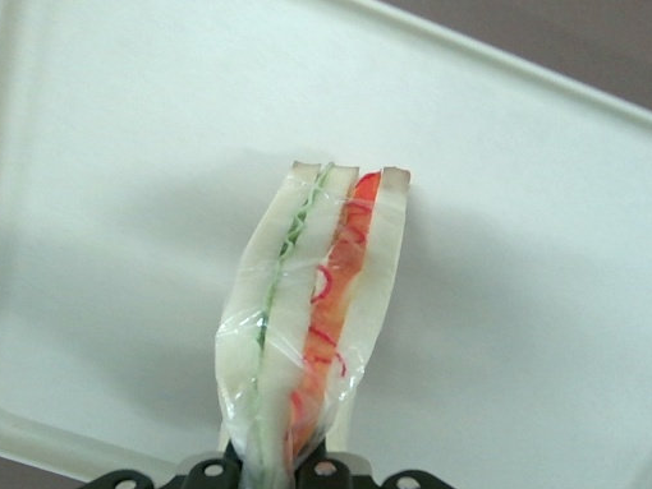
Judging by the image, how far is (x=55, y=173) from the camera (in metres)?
0.23

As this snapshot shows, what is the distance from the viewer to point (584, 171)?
224mm

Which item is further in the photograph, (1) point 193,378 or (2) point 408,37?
(1) point 193,378

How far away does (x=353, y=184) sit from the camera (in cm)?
17.2

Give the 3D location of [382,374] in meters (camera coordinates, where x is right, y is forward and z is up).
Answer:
(0.029, 0.248, -0.066)

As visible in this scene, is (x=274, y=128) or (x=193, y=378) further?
(x=193, y=378)

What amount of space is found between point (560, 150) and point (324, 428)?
6.68 inches

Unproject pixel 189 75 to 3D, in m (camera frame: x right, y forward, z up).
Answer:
(-0.059, 0.217, 0.072)

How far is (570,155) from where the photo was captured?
223 millimetres

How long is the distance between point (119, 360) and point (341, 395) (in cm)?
16.8

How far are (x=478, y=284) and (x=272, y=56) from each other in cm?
13.9

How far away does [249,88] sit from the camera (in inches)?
8.58

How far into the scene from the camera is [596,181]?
0.739 feet

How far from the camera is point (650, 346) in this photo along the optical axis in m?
0.24

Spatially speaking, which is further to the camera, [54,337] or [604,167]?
[54,337]

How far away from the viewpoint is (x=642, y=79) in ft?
0.71

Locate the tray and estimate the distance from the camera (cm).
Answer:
(102, 152), 22.5 cm

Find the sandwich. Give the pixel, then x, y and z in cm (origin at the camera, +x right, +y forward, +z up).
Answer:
(310, 322), at (-0.4, 13.1, -2.1)
